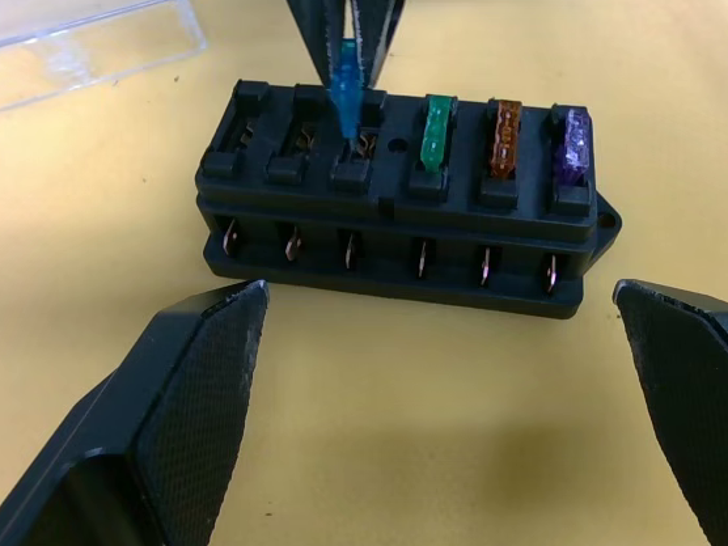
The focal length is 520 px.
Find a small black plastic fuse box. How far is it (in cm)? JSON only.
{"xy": [303, 208], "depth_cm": 11.9}
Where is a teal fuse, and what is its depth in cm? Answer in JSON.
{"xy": [434, 149], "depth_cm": 11.6}
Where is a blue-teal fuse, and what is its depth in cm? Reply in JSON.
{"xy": [346, 87], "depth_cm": 10.6}
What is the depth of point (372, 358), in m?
0.13
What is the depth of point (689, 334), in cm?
7.7
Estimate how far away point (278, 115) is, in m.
0.13
